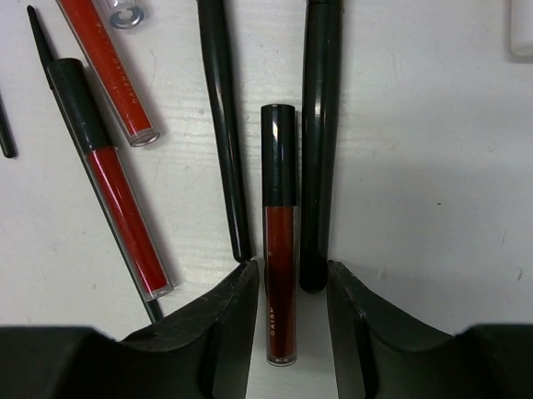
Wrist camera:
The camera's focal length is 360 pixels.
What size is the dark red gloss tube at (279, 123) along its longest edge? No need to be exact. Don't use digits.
One hundred two millimetres
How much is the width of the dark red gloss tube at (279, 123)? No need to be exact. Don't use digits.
Eleven millimetres
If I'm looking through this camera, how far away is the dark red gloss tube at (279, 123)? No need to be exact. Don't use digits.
One hundred thirty-two millimetres
